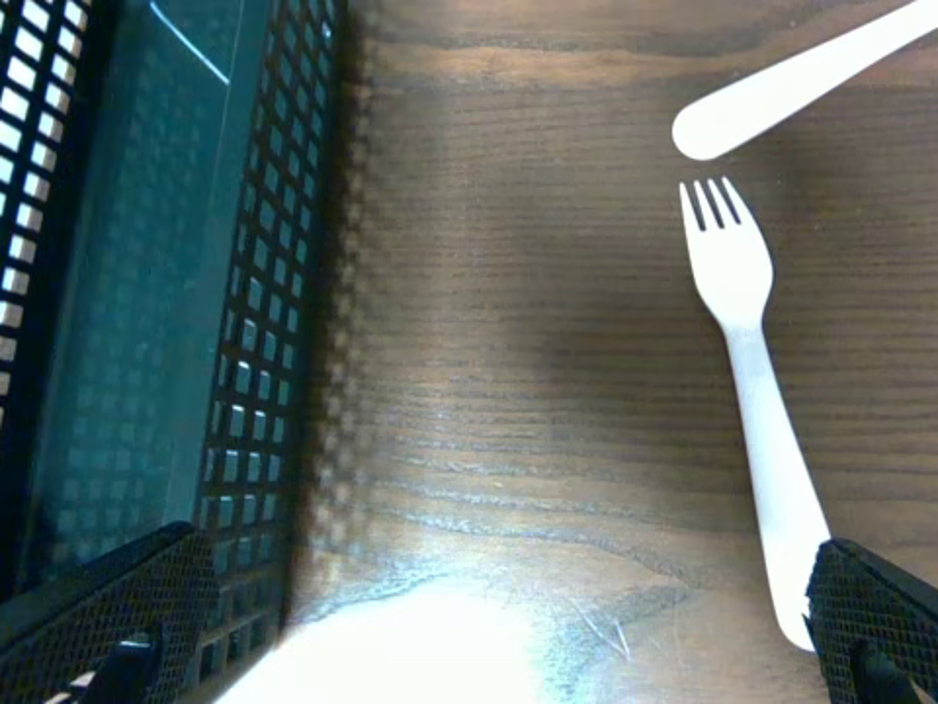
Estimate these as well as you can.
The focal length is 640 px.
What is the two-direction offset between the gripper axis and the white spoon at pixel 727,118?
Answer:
Right: 8.0cm / up: 5.2cm.
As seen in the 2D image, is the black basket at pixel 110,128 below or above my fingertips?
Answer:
Above.
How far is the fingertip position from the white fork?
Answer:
15.5cm.
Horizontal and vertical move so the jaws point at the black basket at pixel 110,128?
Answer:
Left: 16.3cm / up: 4.7cm.
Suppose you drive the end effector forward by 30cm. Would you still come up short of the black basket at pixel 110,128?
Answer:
No.
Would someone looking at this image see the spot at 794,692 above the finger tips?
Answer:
No.
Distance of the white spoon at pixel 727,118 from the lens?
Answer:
23.2cm.
